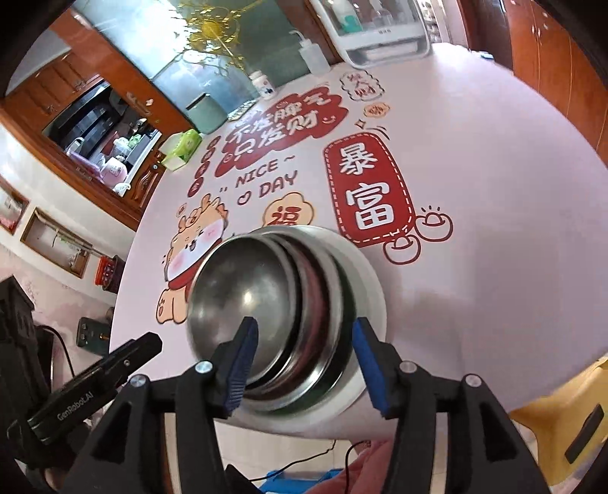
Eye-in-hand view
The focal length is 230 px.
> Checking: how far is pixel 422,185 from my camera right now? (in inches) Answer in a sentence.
The depth is 9.5 in.
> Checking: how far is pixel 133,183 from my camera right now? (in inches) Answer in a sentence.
The depth is 48.6 in.
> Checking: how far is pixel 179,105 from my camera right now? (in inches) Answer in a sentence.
The depth is 25.6 in.
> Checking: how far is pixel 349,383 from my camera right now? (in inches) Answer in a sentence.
The depth is 6.7 in.
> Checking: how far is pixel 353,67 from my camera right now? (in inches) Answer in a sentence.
The depth is 18.9 in.
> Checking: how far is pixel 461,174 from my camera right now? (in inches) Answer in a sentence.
The depth is 8.8 in.
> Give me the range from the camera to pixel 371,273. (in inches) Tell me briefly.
8.2 in from the camera.
